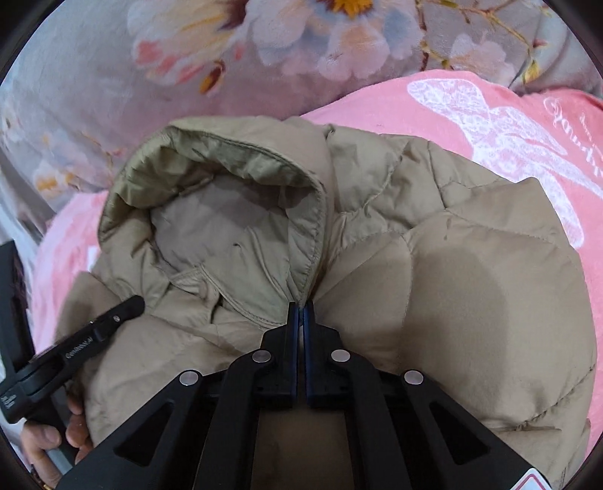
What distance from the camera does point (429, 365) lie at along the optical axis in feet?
0.222

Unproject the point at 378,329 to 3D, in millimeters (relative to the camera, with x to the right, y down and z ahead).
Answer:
(31, 31, 88)

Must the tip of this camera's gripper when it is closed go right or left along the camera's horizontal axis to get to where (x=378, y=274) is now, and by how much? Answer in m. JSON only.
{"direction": "right", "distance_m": 0.031}

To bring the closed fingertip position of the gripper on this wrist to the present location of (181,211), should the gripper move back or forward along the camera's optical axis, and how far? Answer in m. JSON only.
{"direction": "forward", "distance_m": 0.054}

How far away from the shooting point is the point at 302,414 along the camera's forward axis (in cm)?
6.5

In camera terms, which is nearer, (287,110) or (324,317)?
(324,317)

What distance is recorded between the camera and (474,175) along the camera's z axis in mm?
106

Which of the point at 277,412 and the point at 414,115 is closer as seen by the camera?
the point at 277,412

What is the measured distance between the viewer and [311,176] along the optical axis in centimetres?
9.5

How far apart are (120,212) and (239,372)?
0.217 meters

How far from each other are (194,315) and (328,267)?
0.088 meters

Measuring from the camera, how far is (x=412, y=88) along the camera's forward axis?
0.754ft

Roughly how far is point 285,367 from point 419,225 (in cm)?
8.2

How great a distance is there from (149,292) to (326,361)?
0.161 meters

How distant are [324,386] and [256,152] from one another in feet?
0.321

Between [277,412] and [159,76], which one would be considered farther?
[159,76]

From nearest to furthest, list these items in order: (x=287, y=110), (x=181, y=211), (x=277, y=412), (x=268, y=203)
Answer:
(x=277, y=412) < (x=268, y=203) < (x=181, y=211) < (x=287, y=110)

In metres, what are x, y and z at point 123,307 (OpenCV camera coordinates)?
(-0.149, 0.045, 0.147)

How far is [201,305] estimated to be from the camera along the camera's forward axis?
138 mm

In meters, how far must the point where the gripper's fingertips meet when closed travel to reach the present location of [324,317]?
0.024

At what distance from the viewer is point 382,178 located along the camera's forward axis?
0.388ft

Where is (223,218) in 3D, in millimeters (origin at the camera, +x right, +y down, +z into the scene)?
(-58, -25, 163)

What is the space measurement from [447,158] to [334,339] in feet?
0.399

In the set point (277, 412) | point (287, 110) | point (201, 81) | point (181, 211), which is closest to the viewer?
point (277, 412)

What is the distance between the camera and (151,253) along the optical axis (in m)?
0.179

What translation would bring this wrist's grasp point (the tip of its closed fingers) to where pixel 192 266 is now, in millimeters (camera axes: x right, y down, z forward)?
(-84, -26, 32)

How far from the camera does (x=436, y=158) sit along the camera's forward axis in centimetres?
11.5
